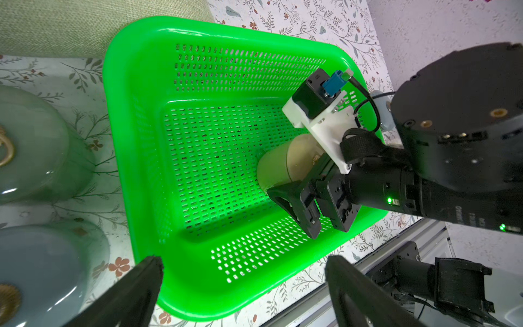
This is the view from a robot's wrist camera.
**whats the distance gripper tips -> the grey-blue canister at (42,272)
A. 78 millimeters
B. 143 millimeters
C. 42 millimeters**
B.

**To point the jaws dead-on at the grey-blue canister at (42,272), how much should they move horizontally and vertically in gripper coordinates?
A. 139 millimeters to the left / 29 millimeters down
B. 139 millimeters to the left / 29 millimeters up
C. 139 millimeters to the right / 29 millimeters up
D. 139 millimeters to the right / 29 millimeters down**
A.

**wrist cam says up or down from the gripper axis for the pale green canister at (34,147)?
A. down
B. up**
B.

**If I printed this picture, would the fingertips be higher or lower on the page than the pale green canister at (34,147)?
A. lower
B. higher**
A.

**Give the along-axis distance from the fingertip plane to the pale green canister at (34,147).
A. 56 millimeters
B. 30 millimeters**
A.

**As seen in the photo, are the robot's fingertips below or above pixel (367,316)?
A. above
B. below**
A.

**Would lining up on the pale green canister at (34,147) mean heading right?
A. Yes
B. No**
B.

